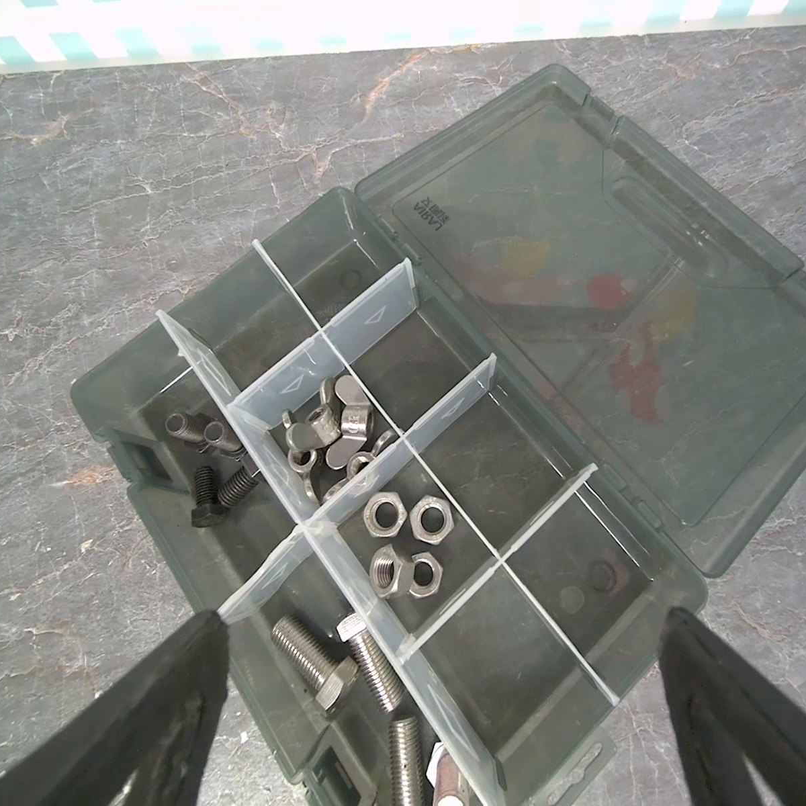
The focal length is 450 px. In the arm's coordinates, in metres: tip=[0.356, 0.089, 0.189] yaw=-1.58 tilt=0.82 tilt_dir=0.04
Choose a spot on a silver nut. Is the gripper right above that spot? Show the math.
Silver nut: pixel (393, 563)
Spot straight below the gripper: (453, 600)
Offset right in the picture ≈ -0.033 m
Offset up in the picture ≈ 0.015 m
Picture right, in the arm's axes = (cos(yaw), sin(yaw)) = (cos(-1.58), sin(-1.58)) = (-0.009, -1.000)
Picture up, in the arm's axes = (-sin(yaw), cos(yaw)) = (1.000, -0.009)
Move = offset right × picture right + offset up × picture up = -0.033 × (-0.009, -1.000) + 0.015 × (1.000, -0.009) = (0.015, 0.033) m
Goal = tip + move = (0.356, 0.089) + (0.015, 0.033) = (0.371, 0.122) m
Length of the move = √(0.015² + 0.033²) = 0.036 m
Lined up (within 0.02 m)? 0.036 ≥ 0.02, so no
